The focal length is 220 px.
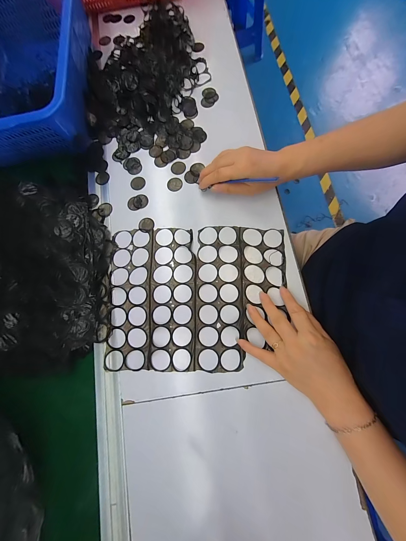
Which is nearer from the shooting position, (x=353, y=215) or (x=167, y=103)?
(x=167, y=103)

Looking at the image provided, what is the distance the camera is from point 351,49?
52.40 inches

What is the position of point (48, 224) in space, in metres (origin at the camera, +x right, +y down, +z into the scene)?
(-0.250, -0.074, 0.362)

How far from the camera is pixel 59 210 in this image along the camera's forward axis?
0.367 metres

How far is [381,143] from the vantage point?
30.0cm

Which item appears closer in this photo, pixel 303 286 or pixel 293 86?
pixel 303 286

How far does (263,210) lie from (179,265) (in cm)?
17.2

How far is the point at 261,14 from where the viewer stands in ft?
4.480

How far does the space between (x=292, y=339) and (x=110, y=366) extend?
0.268 metres

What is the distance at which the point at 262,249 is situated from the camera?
0.364 meters

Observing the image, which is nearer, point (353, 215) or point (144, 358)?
point (144, 358)

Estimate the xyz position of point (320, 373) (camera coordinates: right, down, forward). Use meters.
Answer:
(0.141, 0.124, 0.269)

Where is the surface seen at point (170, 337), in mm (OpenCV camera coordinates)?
(-51, 104, 343)

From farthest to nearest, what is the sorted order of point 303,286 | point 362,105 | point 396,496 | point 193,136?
point 362,105 → point 193,136 → point 303,286 → point 396,496

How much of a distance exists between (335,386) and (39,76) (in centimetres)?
80.1

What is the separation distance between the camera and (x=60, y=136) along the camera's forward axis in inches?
15.05

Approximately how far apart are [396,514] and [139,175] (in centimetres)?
56.6

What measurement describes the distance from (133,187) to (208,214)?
0.500ft

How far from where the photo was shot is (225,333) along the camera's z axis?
0.337 m

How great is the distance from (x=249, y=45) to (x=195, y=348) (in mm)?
1789

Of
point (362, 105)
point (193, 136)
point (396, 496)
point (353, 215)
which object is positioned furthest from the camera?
point (362, 105)

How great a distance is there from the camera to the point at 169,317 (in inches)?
13.82

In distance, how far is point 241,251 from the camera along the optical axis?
366 mm
